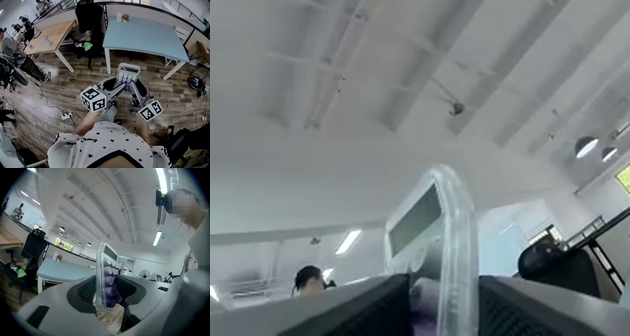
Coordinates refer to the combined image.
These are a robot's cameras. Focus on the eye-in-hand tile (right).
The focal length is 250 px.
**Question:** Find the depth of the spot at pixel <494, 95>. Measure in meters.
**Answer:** 3.93 m

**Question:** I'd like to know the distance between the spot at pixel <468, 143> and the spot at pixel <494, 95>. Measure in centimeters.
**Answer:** 102 cm

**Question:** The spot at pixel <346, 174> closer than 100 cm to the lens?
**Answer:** no

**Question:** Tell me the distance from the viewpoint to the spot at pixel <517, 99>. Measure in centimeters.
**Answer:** 426 cm

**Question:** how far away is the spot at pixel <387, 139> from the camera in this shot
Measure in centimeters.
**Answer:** 331 cm

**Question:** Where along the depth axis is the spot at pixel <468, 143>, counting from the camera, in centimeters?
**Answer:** 449 cm

